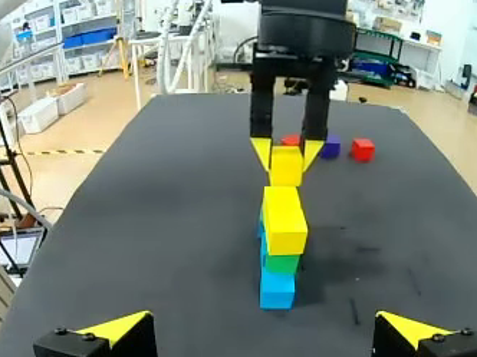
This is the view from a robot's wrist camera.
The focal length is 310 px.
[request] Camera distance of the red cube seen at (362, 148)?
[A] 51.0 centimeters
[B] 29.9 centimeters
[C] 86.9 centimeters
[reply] A
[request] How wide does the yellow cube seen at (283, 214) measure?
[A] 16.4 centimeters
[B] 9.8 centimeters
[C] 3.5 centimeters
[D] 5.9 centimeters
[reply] C
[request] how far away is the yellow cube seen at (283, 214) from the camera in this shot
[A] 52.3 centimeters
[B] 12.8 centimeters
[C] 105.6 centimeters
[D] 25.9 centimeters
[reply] D
